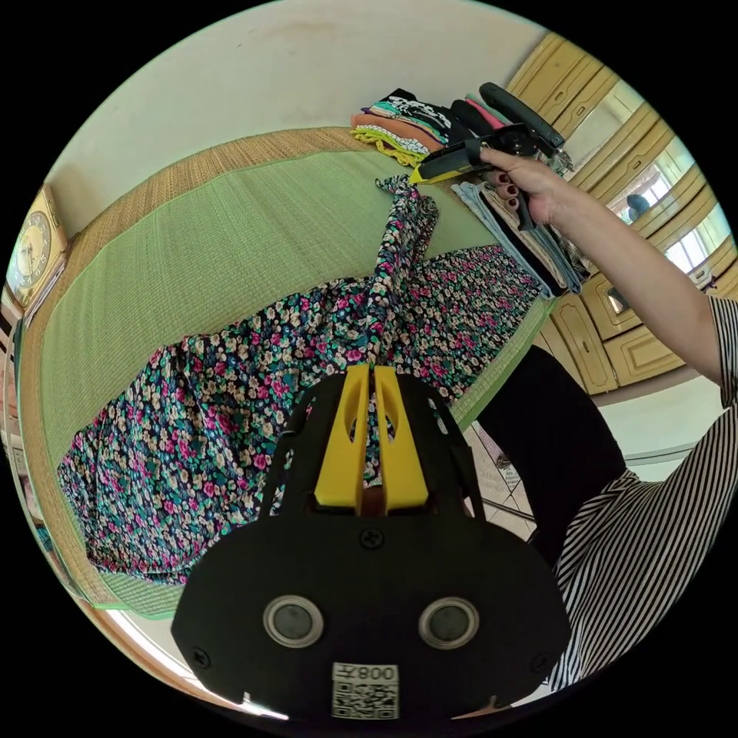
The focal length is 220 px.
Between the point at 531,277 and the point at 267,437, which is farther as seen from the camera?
the point at 531,277

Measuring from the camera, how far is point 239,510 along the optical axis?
0.240 metres

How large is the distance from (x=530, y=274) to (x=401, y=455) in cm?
74.4

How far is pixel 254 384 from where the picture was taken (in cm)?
28.8

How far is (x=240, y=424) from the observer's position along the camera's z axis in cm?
26.7

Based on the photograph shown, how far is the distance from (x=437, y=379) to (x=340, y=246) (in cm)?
32.7

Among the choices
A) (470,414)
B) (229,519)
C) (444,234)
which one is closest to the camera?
(229,519)

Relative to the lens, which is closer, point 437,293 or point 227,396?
point 227,396

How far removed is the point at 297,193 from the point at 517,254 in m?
0.674

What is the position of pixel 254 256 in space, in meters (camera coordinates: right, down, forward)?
(-0.232, -0.235, 0.345)

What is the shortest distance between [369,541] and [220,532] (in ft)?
1.125

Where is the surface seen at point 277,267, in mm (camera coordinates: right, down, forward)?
(-180, -204, 351)

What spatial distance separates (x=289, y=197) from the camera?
1.322 ft

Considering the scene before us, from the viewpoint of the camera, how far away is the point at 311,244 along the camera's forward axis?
0.381 metres

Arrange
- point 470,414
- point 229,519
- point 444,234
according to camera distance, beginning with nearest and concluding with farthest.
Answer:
point 229,519, point 470,414, point 444,234

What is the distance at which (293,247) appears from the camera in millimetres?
369

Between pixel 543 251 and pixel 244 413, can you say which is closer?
pixel 244 413

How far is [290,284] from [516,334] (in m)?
0.504

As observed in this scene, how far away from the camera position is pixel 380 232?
0.433 meters

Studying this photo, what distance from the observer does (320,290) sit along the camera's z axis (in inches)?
12.94

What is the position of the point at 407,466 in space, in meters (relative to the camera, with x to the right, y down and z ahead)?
(0.012, 0.032, 0.072)

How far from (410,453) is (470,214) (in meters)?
0.826

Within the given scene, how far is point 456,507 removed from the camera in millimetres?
58
